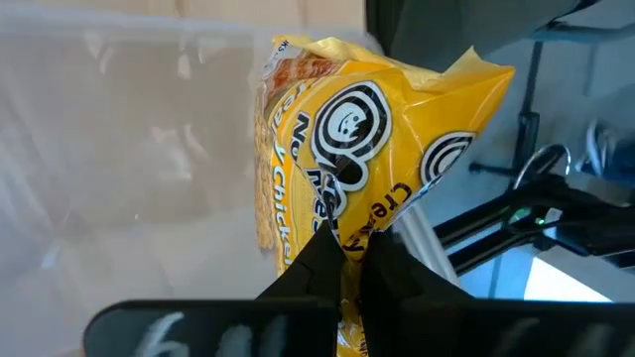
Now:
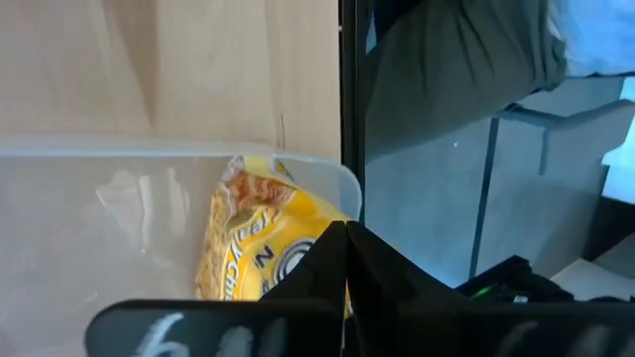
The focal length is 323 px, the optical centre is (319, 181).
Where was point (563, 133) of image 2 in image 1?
[614, 45]
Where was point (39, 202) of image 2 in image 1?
[91, 92]
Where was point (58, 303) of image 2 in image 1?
[118, 189]
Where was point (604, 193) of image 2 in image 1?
out of view
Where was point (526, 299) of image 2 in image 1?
[560, 213]
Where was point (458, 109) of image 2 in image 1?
[493, 23]
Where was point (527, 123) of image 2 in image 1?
[571, 40]
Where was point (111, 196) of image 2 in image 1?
[152, 89]
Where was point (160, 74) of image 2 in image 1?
out of view
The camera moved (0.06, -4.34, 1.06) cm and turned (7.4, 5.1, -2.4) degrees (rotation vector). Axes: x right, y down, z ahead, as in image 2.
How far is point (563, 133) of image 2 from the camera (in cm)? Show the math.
Match in image 1: (614, 45)
Lens distortion: small
Corrected for the turn = (614, 45) rotated by (-7.4, -5.1, 2.4) degrees = (559, 110)
Parallax in y = 110 - 133 = -23 px
Pixels from centre = 110 - 181 = -71 px
Depth = (focal length * move down - pixels from centre * move ahead) / parallax = (323 * (-4.34) - (-71) * 1.06) / (-23) = (-1401.82 - (-75.26)) / (-23) = -1326.56 / (-23) = 57.7 cm
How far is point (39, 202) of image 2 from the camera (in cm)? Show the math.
Match in image 1: (91, 92)
Lens distortion: small
Corrected for the turn = (91, 92) rotated by (-7.4, -5.1, 2.4) degrees = (56, 121)
Parallax in y = 121 - 202 = -81 px
Pixels from centre = 121 - 181 = -60 px
Depth = (focal length * move down - pixels from centre * move ahead) / parallax = (323 * (-4.34) - (-60) * 1.06) / (-81) = (-1401.82 - (-63.6)) / (-81) = -1338.22 / (-81) = 16.5 cm
